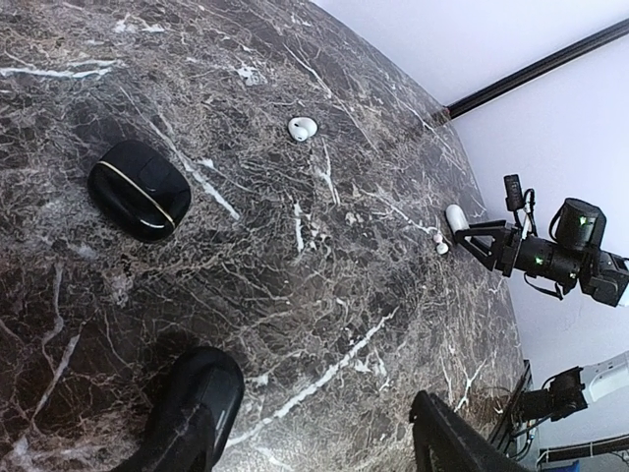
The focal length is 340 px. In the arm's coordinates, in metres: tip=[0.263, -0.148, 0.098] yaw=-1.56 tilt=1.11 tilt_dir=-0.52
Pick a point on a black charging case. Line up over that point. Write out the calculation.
Black charging case: at (139, 189)
Where the gripper would land: (209, 406)
Error right in the image ≈ -0.049 m
Error up in the image ≈ 0.094 m
Image right, in the arm's axes = (cos(yaw), sin(yaw)) = (cos(-1.56), sin(-1.56)) = (0.011, -1.000)
Image up, in the arm's axes = (-sin(yaw), cos(yaw)) = (1.000, 0.011)
Move = error right × image right + error up × image up = -0.049 × (0.011, -1.000) + 0.094 × (1.000, 0.011) = (0.093, 0.050) m
Target = tip + move = (0.263, -0.148) + (0.093, 0.050) = (0.356, -0.098) m
Distance to move = √(0.093² + 0.050²) = 0.106 m
Lined up before the move (within 0.02 m)? 0.106 ≥ 0.02, so no
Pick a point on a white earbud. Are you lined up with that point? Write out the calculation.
White earbud: at (302, 128)
Where the gripper would land: (209, 406)
Error right in the image ≈ 0.066 m
Error up in the image ≈ 0.215 m
Image right, in the arm's axes = (cos(yaw), sin(yaw)) = (cos(-1.56), sin(-1.56)) = (0.011, -1.000)
Image up, in the arm's axes = (-sin(yaw), cos(yaw)) = (1.000, 0.011)
Move = error right × image right + error up × image up = 0.066 × (0.011, -1.000) + 0.215 × (1.000, 0.011) = (0.216, -0.064) m
Target = tip + move = (0.263, -0.148) + (0.216, -0.064) = (0.479, -0.212) m
Distance to move = √(0.216² + (-0.064)²) = 0.225 m
Lined up (within 0.02 m)? 0.225 ≥ 0.02, so no
